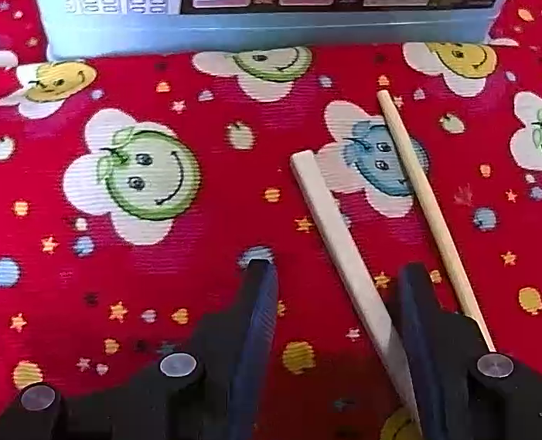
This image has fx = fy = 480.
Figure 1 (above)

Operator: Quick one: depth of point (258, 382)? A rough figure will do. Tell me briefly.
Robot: The camera is 4 in from point (258, 382).
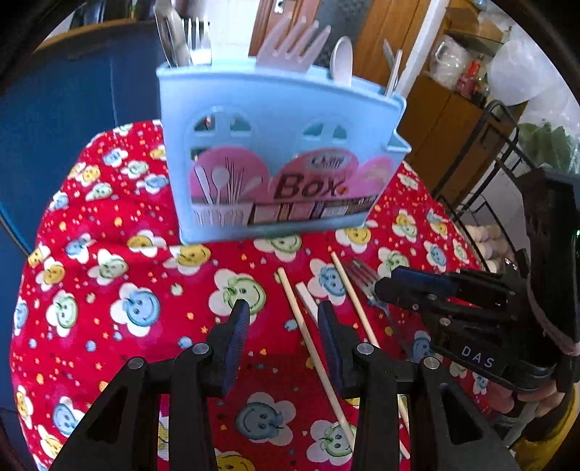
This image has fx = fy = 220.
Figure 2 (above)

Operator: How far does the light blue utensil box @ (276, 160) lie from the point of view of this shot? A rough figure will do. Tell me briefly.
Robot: That's 5 in.
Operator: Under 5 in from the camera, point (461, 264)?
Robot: no
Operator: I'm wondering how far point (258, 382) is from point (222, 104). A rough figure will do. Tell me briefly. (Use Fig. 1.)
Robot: I get 3 in.
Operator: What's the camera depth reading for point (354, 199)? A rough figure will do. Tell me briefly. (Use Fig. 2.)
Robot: Point (354, 199) sits about 7 in away.
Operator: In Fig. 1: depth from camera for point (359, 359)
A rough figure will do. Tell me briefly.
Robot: I'd estimate 5 in.
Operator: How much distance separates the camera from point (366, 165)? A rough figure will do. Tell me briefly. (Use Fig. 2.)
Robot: Maybe 6 in.
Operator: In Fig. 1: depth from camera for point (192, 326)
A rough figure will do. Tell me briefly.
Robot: Estimated at 5 in.
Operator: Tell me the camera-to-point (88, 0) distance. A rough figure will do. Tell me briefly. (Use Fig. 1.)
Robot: 5 in from the camera.
